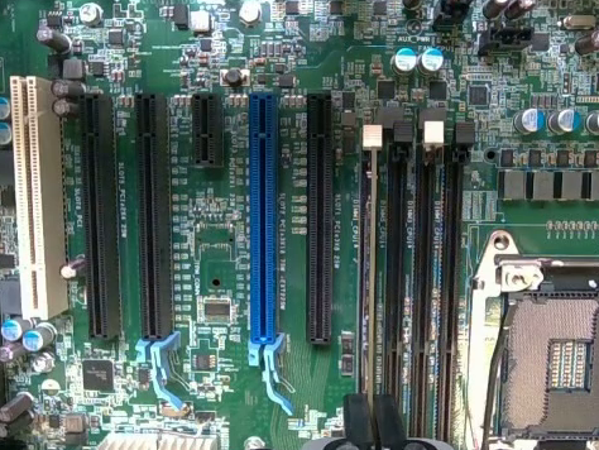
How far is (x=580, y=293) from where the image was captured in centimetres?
18.2

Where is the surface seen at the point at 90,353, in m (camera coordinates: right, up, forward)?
(-0.082, -0.051, 0.201)

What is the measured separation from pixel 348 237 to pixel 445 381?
68mm

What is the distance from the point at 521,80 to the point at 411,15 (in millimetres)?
47

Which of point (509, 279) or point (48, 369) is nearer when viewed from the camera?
point (509, 279)

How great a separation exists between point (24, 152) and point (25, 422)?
108 mm

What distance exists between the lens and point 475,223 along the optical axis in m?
0.184

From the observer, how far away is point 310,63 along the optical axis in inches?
7.19

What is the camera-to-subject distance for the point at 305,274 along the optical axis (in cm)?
19.1

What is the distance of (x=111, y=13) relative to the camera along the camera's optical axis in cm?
18.6

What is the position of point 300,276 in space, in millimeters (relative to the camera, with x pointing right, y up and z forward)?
(0, -20, 191)

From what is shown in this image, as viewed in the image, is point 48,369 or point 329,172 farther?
point 48,369

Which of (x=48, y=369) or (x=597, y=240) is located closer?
(x=597, y=240)

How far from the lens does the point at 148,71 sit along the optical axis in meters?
0.187

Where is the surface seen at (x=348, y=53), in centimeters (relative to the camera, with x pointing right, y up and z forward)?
(1.8, 6.3, 18.1)

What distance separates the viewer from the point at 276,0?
0.595 feet

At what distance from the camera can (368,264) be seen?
18.6cm

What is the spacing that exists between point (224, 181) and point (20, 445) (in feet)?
0.443

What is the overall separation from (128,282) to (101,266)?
1.2 centimetres

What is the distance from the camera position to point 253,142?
7.03 inches

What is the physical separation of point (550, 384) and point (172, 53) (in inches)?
7.52
